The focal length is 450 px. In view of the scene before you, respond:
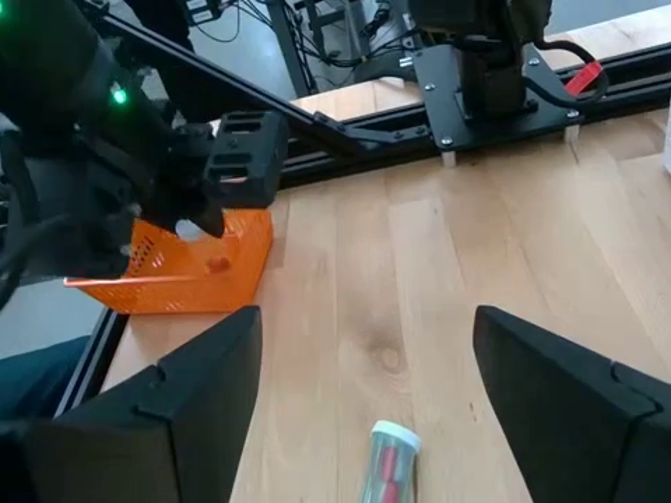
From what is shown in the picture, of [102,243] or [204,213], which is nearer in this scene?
[102,243]

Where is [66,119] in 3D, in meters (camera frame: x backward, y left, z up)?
(-0.186, 0.112, 0.055)

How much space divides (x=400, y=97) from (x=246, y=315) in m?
0.48

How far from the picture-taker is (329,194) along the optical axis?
17.07 inches

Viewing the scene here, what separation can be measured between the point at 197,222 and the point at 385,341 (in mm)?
144

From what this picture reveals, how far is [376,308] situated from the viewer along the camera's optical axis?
327mm

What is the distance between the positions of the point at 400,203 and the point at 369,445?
0.21 meters

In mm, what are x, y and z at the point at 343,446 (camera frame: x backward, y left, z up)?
(-263, -4, -113)

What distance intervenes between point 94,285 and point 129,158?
0.568 ft

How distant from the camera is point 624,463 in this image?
0.06 m

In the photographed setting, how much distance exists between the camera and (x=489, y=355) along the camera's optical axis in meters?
0.10

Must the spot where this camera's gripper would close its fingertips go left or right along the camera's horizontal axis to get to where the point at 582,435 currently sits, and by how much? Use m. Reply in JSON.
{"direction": "right", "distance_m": 0.028}

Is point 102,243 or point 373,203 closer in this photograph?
point 102,243

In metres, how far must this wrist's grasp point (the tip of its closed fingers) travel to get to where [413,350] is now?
0.20

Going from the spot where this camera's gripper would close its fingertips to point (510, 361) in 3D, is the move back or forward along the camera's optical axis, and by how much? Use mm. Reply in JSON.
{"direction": "back", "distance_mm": 20}

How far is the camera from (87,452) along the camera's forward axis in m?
0.04

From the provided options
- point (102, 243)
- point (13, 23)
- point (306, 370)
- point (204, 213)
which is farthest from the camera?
point (306, 370)

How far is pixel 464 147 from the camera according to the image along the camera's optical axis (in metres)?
0.40

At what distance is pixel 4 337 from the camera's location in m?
1.69

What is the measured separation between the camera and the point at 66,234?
7.34 inches

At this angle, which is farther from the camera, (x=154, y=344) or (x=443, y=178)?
(x=443, y=178)

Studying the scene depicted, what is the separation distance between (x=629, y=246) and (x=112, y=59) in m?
0.33

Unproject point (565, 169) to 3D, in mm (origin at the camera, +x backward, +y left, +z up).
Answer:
(-375, -190, 68)

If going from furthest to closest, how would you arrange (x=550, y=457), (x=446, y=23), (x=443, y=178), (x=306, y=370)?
(x=443, y=178) → (x=446, y=23) → (x=306, y=370) → (x=550, y=457)

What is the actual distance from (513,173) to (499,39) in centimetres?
10.8

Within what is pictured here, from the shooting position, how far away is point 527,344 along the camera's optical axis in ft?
0.28

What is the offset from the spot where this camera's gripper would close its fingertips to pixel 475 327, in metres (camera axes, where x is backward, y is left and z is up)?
(0.002, -0.024, 0.000)
